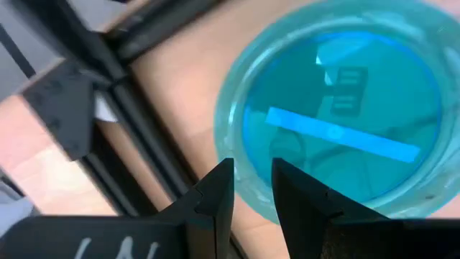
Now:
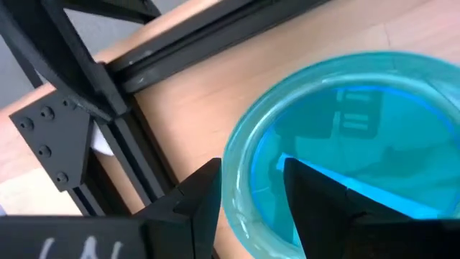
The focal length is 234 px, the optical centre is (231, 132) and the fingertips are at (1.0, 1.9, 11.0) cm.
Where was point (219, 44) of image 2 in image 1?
[203, 3]
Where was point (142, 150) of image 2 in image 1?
[142, 113]
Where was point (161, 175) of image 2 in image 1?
[162, 139]
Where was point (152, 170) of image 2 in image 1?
[152, 131]
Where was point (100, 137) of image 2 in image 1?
[102, 103]
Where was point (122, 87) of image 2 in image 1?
[118, 54]
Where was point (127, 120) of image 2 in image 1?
[126, 87]
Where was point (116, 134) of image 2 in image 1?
[117, 100]
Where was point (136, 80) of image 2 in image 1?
[130, 47]
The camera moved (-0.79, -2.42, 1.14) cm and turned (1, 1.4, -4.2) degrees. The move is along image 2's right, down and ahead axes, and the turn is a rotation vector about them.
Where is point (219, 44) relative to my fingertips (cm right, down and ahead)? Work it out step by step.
Same point in image 1: (203, 3)
Lens distortion: small
With the camera's turn undone = (203, 3) rotated by (-1, -1.4, 4.2) degrees = (207, 6)
Shift in y = 6 - 44 = -38 px
Pixels from centre = 6 - 132 = -126 px
Depth = (focal length × move down - pixels from centre × move ahead) / shift = (234 × (-2.42) - (-126) × 1.14) / (-38) = (-566.28 - (-143.64)) / (-38) = -422.64 / (-38) = 11.1 cm
Right of the camera = (x - centre x) × depth / focal length = (219 - 231) × 11.1 / 234 = -0.6 cm
Down from the camera = (y - centre y) × depth / focal length = (44 - 132) × 11.1 / 234 = -4.2 cm
From the fingertips = (right, down, depth) - fingertips = (-0.6, -4.2, 11.1) - (1.0, 1.9, 11.0) = (-1.6, -6.1, 0.1) cm
If I closed now, would that point be between the fingertips? no
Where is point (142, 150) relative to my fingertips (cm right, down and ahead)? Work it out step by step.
Same point in image 1: (142, 113)
Lens distortion: small
With the camera's turn undone = (142, 113) rotated by (-1, -1.4, 4.2) degrees = (137, 110)
Shift in y = 110 - 150 = -40 px
Pixels from centre = 110 - 132 = -22 px
Depth = (focal length × move down - pixels from centre × move ahead) / shift = (234 × (-2.42) - (-22) × 1.14) / (-40) = (-566.28 - (-25.08)) / (-40) = -541.2 / (-40) = 13.5 cm
Right of the camera = (x - centre x) × depth / focal length = (142 - 231) × 13.5 / 234 = -5.1 cm
Down from the camera = (y - centre y) × depth / focal length = (150 - 132) × 13.5 / 234 = 1.0 cm
From the fingertips = (right, down, depth) - fingertips = (-5.1, 1.0, 13.5) - (1.0, 1.9, 11.0) = (-6.1, -0.9, 2.5) cm
If I closed now, would that point be between the fingertips? no
